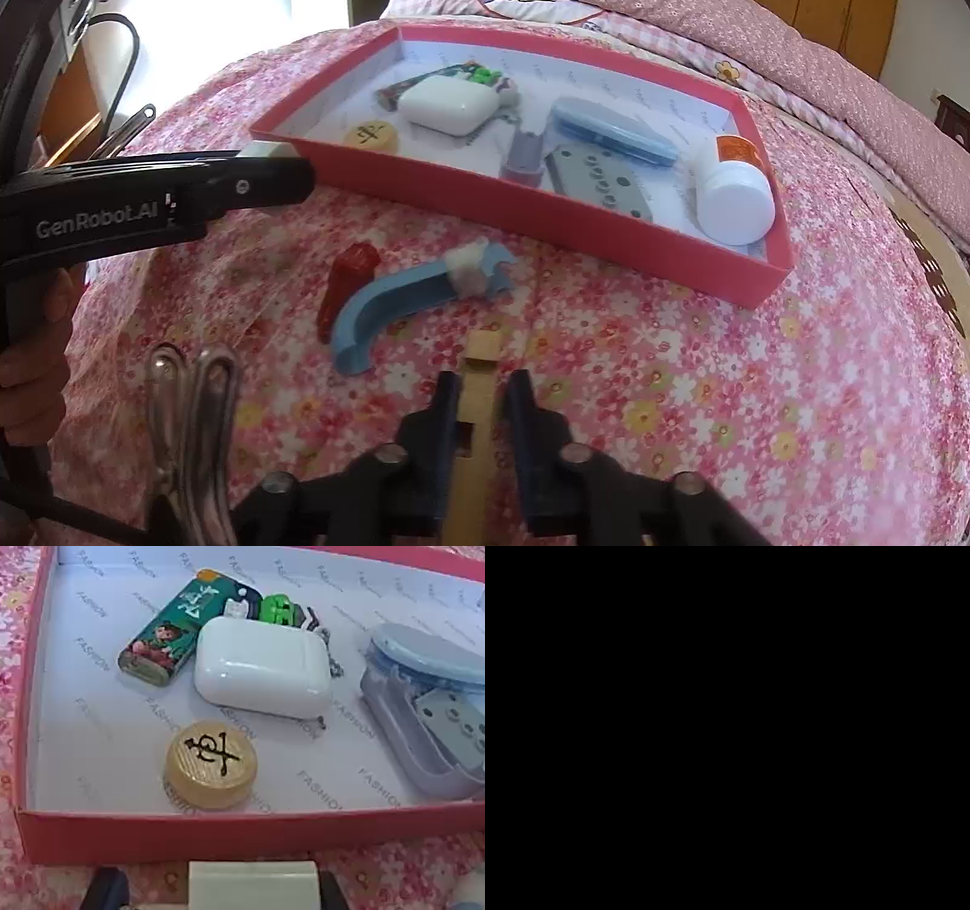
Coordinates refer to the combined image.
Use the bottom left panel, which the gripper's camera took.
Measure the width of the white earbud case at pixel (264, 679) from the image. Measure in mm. 54 millimetres
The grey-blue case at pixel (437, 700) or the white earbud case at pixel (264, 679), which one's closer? The white earbud case
